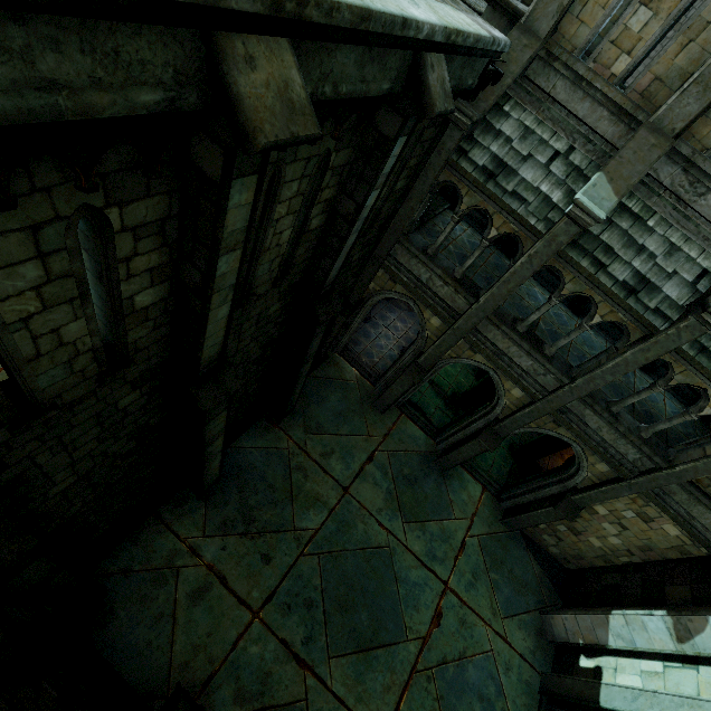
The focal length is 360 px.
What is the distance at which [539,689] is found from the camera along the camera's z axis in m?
10.7

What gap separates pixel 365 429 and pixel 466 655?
7.19 metres

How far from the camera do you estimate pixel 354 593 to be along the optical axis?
10075 millimetres

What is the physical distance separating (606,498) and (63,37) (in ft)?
45.1

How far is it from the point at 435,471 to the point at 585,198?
32.4 feet

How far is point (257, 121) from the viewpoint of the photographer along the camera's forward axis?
254 centimetres

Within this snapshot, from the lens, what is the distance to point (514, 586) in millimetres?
12179

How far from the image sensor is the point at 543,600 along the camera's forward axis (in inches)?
486

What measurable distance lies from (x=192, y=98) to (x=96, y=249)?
1.62 metres

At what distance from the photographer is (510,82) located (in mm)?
7266

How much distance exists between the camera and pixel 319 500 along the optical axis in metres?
11.1

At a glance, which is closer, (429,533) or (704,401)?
(704,401)

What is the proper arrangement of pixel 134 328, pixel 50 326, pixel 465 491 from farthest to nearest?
1. pixel 465 491
2. pixel 134 328
3. pixel 50 326

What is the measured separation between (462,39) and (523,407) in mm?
8967

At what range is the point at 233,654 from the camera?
8.34 metres

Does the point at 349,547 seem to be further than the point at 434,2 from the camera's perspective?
Yes

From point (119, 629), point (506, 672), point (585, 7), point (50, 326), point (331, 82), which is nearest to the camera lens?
point (50, 326)

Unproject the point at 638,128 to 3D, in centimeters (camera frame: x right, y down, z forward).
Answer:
(553, -443, 697)

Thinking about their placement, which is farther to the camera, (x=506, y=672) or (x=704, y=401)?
(x=506, y=672)

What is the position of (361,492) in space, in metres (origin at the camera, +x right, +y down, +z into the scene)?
(0.21, 4.51, 11.76)

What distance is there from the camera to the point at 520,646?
11.2 metres

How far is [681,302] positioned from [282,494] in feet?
36.0

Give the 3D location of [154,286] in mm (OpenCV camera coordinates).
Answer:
(-2304, -788, 4115)
